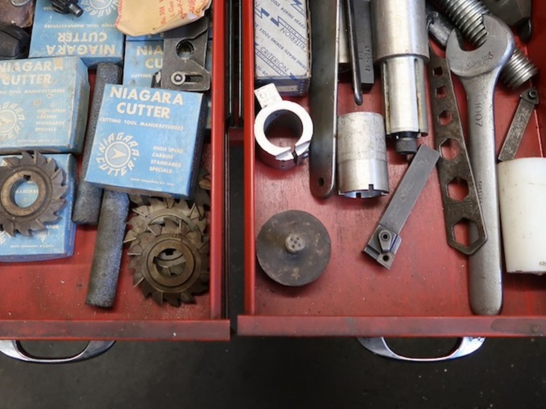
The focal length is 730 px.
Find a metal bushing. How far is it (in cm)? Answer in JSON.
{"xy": [361, 155], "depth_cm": 56.4}
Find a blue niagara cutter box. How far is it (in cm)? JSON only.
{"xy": [148, 141], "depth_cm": 55.4}
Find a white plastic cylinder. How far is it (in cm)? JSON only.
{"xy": [534, 216], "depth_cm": 54.0}
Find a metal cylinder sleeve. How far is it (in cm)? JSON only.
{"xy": [402, 60], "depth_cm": 58.5}
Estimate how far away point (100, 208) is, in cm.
58.2
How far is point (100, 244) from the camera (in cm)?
57.0
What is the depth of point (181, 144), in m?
0.553
